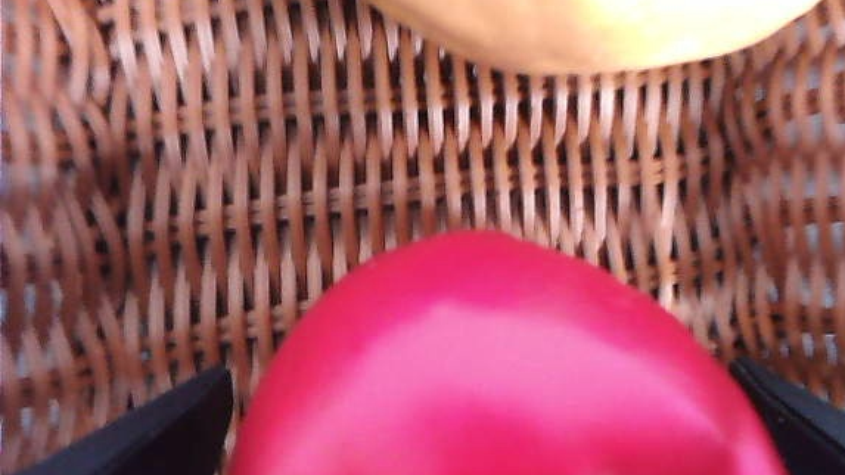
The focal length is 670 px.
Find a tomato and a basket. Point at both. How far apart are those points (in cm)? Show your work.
Tomato: pixel (480, 384), depth ≈ 7.5 cm
Basket: pixel (227, 133), depth ≈ 13.9 cm
Offset in the image plane ≈ 6.4 cm
Depth offset = 13.9 - 7.5 = 6.4 cm
Straight-line distance = √(offset in the image plane² + depth offset²) = √(6.4² + 6.4²) = 9.1 cm
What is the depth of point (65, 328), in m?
0.124
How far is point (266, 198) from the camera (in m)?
0.140
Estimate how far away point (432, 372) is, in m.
0.076
